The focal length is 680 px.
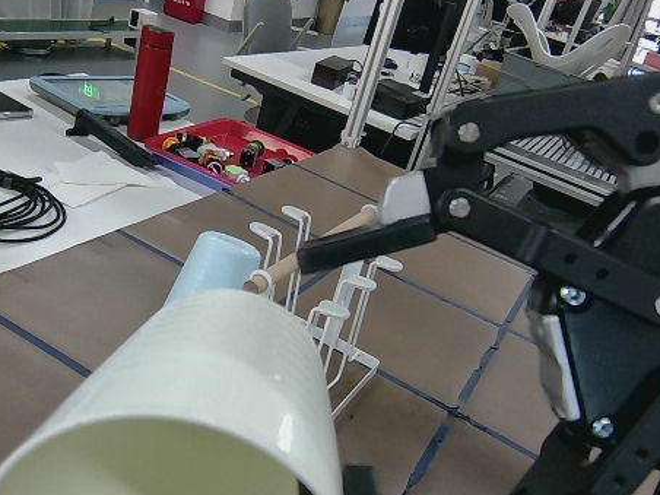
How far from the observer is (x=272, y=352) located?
17.1 centimetres

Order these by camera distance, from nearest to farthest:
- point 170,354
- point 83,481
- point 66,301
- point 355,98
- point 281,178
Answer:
point 170,354, point 83,481, point 66,301, point 281,178, point 355,98

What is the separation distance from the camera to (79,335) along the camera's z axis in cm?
66.5

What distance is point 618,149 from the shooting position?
178mm

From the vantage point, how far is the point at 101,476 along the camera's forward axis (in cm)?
18.0

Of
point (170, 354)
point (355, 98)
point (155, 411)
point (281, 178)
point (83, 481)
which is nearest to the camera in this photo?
point (155, 411)

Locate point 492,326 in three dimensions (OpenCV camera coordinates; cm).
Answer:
(22.1, 10.8, 93.3)

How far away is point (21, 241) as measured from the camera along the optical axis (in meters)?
0.917

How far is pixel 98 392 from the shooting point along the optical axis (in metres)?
0.140

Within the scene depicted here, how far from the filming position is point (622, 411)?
0.595 ft

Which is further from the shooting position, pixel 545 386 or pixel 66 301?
pixel 66 301

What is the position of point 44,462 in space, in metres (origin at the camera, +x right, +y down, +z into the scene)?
(-0.071, 0.053, 0.163)

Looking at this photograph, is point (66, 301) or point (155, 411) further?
point (66, 301)

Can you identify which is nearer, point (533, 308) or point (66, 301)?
point (533, 308)

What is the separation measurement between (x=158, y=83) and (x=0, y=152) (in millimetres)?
332

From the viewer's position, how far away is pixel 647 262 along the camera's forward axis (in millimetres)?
177

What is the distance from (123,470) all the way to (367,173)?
118.5 cm

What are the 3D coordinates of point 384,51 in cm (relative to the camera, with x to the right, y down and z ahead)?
(10.7, -38.5, 135.0)

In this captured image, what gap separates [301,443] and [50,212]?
0.968 m

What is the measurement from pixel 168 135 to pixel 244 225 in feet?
1.453

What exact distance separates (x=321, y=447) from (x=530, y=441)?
0.644 m

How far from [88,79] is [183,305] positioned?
4.767ft

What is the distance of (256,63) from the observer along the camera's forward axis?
7.376 ft
